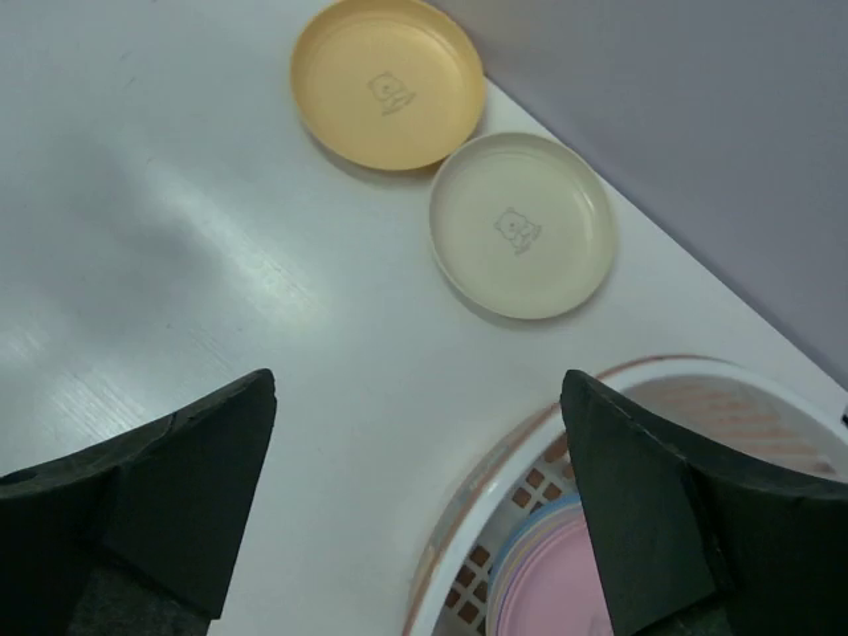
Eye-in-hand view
The round cream plastic plate at x=522, y=224 stays where it is. Does the white slotted plastic bin at x=732, y=404 need to be moved left or right to reach it?
left
Toward the white slotted plastic bin at x=732, y=404 in the image: is the round cream plastic plate at x=522, y=224 moved up or down?
down
